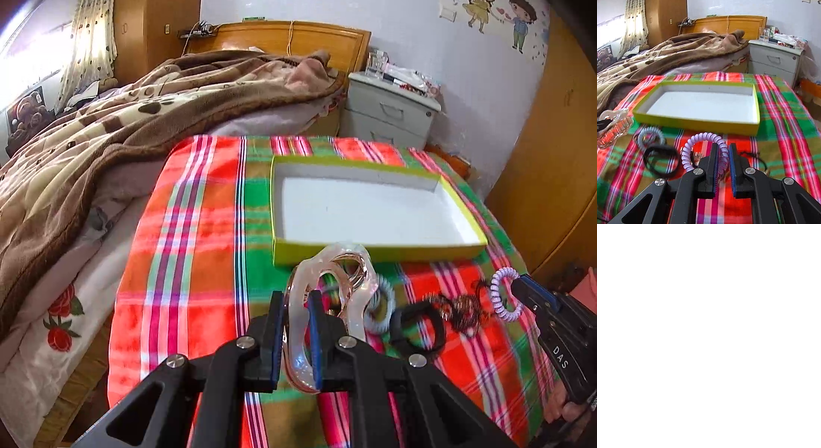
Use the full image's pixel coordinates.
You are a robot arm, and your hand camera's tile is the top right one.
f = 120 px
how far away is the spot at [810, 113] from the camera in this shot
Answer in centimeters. 90.1 centimeters from the camera.
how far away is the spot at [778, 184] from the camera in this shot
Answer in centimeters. 5.7 centimeters from the camera.
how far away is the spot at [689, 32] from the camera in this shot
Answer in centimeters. 174.5 centimeters from the camera.
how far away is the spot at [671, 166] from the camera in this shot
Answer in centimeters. 18.1 centimeters from the camera.
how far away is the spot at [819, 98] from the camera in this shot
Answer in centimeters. 76.1 centimeters from the camera.
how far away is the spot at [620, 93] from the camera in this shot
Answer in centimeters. 49.2 centimeters from the camera.
